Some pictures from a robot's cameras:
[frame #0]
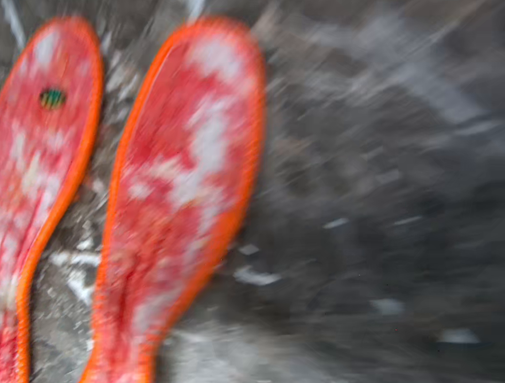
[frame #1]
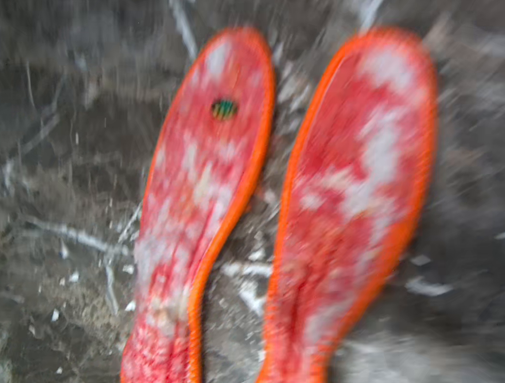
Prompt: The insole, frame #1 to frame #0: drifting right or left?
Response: left

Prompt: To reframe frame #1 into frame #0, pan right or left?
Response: right

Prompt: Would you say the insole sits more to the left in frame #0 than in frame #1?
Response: yes

